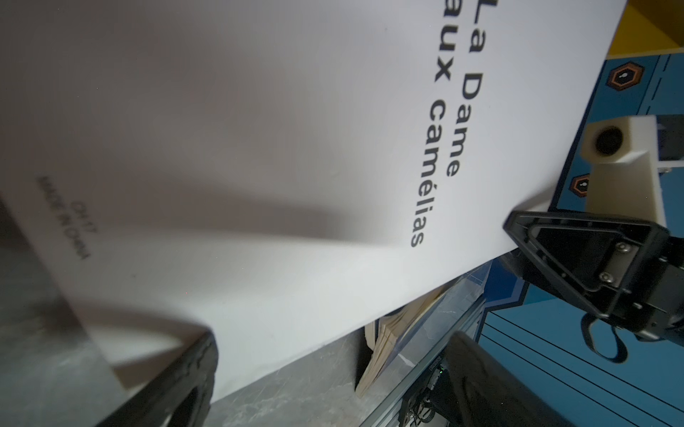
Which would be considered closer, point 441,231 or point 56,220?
point 56,220

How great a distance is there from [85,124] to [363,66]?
7.8 centimetres

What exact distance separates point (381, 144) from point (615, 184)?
22.8 cm

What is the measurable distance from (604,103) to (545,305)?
42.3 centimetres

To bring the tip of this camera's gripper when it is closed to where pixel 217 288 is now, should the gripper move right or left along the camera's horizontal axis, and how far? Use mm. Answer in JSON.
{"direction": "left", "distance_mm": 42}

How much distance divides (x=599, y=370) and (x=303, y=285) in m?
0.777

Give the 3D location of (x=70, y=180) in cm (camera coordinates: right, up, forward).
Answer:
(-6.7, 0.7, 6.1)

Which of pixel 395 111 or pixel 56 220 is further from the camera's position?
pixel 395 111

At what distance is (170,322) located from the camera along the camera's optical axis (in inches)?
3.38

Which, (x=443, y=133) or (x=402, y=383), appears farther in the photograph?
(x=402, y=383)

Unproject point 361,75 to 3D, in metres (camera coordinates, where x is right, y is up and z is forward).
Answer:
(0.009, 0.043, 0.081)

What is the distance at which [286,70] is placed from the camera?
0.071 meters

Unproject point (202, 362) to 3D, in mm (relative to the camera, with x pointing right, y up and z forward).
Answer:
(-44, -48, 81)

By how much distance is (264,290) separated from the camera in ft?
0.323

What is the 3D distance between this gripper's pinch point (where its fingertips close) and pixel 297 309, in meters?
0.024

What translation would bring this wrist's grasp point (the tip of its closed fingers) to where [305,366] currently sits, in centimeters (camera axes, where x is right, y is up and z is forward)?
(-2.1, -6.5, 9.4)

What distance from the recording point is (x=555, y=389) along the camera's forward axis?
22.61 inches

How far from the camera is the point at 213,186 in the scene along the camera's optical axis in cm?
7.5

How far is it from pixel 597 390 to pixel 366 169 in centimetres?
80.8

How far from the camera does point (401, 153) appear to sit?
4.05 inches

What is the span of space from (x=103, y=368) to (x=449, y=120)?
0.176 metres

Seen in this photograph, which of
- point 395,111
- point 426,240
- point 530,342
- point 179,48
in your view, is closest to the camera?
point 179,48

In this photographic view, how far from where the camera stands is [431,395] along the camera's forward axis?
41.8 cm

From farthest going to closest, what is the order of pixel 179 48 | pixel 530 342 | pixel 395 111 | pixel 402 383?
pixel 530 342
pixel 402 383
pixel 395 111
pixel 179 48

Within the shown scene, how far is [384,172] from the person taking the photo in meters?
0.103

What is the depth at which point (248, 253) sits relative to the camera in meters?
0.089

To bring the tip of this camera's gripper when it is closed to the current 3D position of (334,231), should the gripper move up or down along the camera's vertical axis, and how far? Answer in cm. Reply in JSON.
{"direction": "up", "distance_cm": 4.2}
